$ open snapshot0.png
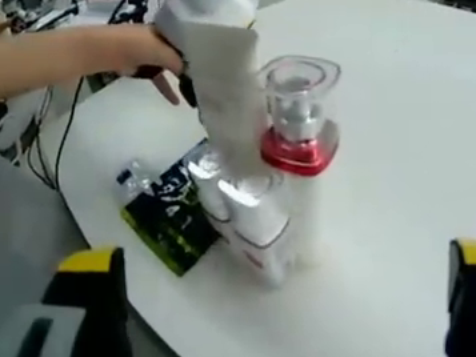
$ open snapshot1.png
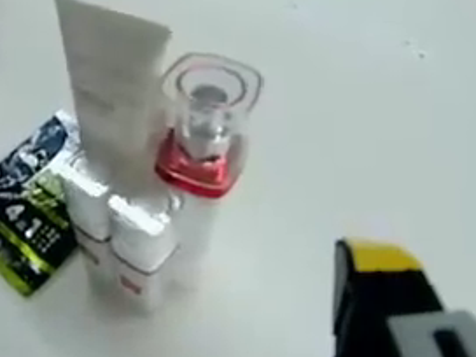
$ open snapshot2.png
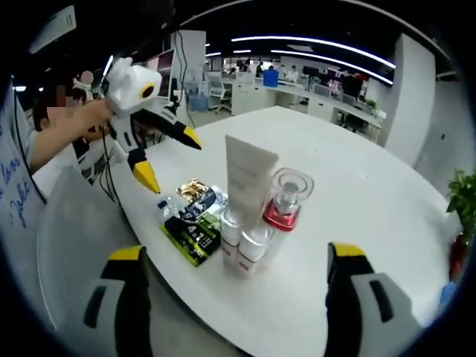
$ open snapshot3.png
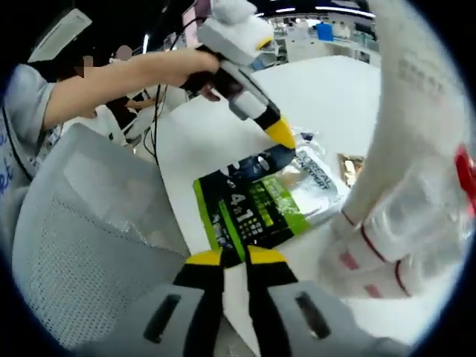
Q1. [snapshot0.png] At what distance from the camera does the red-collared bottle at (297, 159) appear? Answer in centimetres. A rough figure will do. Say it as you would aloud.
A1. fourteen centimetres

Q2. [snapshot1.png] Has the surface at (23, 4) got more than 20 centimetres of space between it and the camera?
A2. yes

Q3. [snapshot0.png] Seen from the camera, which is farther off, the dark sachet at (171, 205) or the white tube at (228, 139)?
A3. the dark sachet

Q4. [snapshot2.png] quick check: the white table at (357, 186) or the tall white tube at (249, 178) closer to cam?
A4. the tall white tube

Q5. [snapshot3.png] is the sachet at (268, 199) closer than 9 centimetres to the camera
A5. no

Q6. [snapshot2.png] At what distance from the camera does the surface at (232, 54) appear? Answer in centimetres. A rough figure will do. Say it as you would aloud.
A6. four hundred twenty-one centimetres

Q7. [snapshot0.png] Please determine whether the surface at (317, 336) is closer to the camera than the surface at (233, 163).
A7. no

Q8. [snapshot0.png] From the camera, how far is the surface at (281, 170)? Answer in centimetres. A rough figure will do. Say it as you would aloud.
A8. fourteen centimetres

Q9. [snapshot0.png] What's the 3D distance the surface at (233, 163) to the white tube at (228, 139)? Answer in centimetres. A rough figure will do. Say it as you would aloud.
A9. two centimetres

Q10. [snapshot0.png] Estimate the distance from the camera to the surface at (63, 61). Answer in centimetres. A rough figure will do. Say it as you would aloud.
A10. nineteen centimetres

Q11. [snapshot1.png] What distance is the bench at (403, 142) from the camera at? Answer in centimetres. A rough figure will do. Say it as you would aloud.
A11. thirty-eight centimetres

